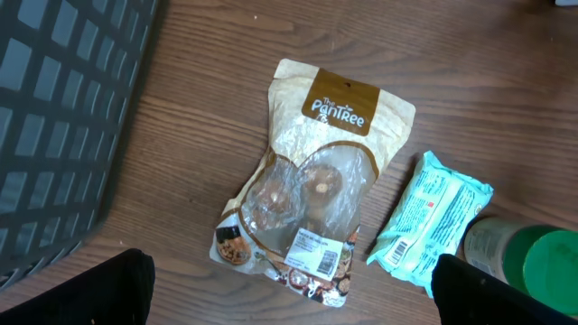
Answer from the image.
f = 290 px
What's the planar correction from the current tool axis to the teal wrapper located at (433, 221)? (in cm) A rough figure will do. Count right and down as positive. 14, 11
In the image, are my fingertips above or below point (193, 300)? Above
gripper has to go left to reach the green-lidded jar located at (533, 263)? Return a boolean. False
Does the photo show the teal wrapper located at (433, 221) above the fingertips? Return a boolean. True
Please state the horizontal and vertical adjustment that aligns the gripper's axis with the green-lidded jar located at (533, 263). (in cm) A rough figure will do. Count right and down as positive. 19, 10
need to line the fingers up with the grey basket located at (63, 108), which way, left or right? left
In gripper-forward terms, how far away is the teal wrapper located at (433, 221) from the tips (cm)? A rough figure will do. 16
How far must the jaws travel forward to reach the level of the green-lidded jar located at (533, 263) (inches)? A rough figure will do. 4
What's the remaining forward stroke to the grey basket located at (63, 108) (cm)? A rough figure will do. 12
